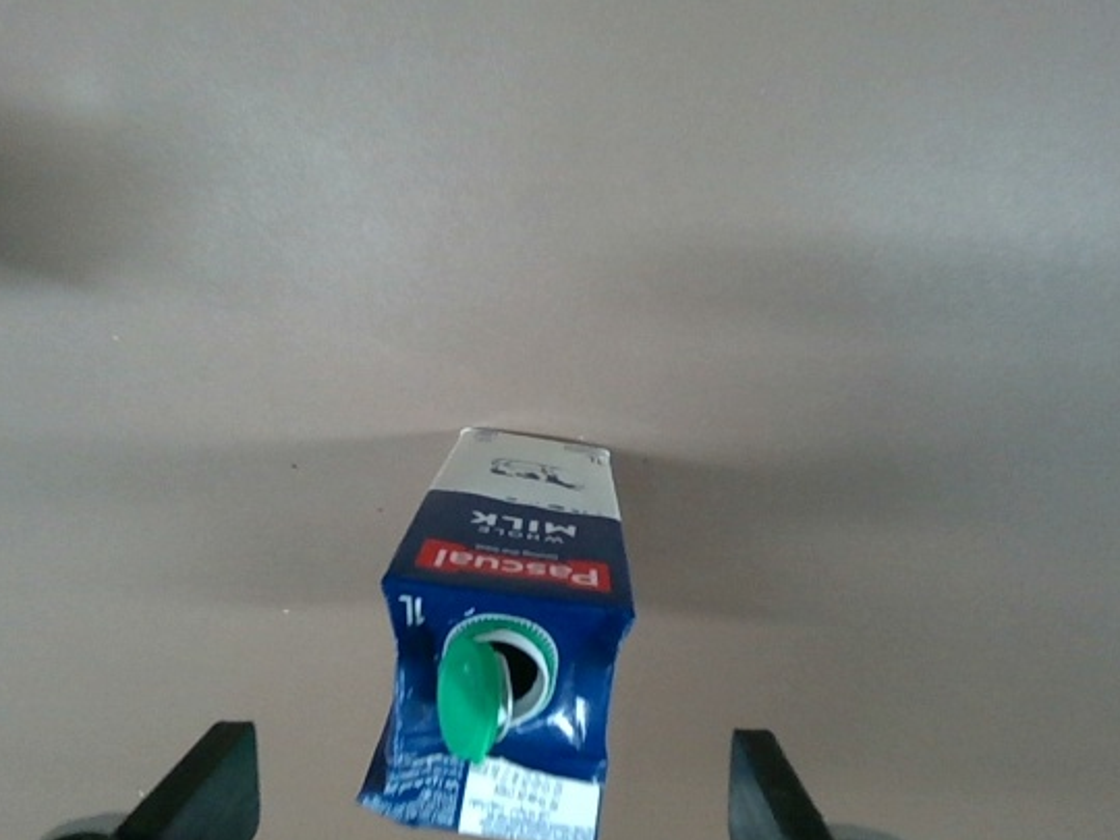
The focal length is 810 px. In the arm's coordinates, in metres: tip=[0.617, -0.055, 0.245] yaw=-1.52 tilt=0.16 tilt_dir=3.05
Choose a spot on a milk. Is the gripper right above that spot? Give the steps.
Milk: pixel (496, 646)
Where the gripper would land: (511, 649)
Offset right in the picture ≈ -0.005 m
Offset up in the picture ≈ 0.000 m
Picture right, in the arm's axes = (cos(yaw), sin(yaw)) = (cos(-1.52), sin(-1.52)) = (0.051, -0.999)
Picture up, in the arm's axes = (-sin(yaw), cos(yaw)) = (0.999, 0.051)
Move = offset right × picture right + offset up × picture up = -0.005 × (0.051, -0.999) + 0.000 × (0.999, 0.051) = (0.000, 0.005) m
Goal = tip + move = (0.617, -0.055) + (0.000, 0.005) = (0.617, -0.050) m
Length of the move = √(0.000² + 0.005²) = 0.005 m
Lined up (within 0.02 m)? 0.005 < 0.02, so yes
